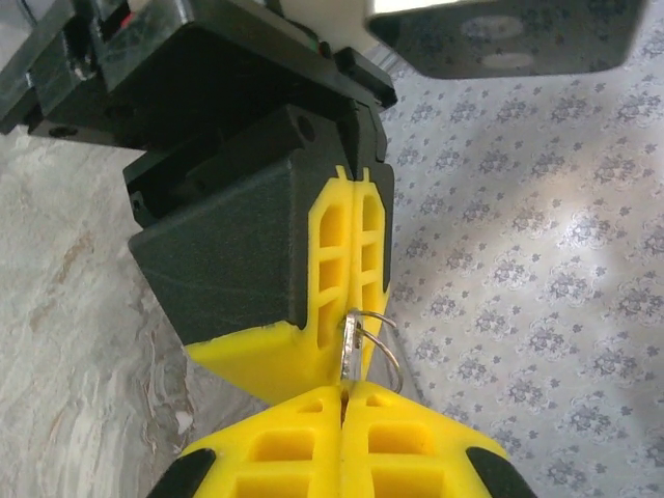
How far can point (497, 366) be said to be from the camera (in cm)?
64.6

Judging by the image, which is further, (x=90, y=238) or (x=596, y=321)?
(x=596, y=321)

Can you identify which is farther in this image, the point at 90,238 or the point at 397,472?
the point at 90,238

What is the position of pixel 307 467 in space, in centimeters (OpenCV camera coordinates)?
(-0.4, 3.3, 6.0)

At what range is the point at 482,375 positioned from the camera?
25.96 inches

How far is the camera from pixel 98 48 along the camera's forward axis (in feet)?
0.24

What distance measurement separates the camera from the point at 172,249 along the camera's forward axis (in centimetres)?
10.0

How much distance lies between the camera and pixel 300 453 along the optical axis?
7.3 cm

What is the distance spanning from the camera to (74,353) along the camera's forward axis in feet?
1.23

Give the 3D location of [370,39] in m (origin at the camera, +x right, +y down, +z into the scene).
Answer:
(0.011, -0.060, 0.116)

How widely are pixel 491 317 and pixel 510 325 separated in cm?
3.3

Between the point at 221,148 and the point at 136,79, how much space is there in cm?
2.8

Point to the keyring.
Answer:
(386, 347)

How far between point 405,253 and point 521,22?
2.385 feet

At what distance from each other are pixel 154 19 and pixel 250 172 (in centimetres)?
3.6

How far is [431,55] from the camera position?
79mm

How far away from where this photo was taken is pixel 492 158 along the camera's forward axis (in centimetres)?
68.6
